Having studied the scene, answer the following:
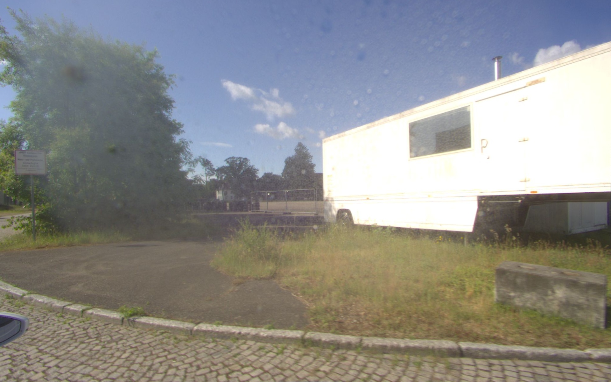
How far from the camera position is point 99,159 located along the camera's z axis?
1195cm

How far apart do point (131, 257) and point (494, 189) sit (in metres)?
8.57

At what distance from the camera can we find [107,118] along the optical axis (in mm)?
11943

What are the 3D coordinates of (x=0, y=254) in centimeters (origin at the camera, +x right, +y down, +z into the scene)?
(-820, 149, 840)

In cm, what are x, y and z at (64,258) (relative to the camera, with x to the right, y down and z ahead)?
(-579, 141, 748)

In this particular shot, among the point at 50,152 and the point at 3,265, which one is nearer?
the point at 3,265

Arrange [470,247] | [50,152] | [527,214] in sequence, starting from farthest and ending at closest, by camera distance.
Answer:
1. [50,152]
2. [527,214]
3. [470,247]

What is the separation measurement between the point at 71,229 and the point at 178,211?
3.75 metres

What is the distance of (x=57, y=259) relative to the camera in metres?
7.32

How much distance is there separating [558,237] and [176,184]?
1298cm

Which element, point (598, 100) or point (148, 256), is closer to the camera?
point (598, 100)

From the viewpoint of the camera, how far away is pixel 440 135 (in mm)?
10692

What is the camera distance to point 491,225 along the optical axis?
8.23m

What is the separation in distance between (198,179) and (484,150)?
11022mm

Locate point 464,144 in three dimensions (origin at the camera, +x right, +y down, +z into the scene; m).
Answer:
(4.84, -1.53, 9.55)

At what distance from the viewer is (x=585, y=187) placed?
5.57 metres

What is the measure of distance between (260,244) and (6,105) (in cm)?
1251

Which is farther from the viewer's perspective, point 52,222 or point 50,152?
point 50,152

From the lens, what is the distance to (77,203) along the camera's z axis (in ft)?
39.6

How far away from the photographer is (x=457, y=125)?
33.1 ft

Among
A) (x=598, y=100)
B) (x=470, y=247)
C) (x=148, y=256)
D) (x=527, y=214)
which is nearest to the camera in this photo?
(x=598, y=100)

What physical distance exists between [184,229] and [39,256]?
5171 millimetres

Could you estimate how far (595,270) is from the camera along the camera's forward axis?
5.14 m
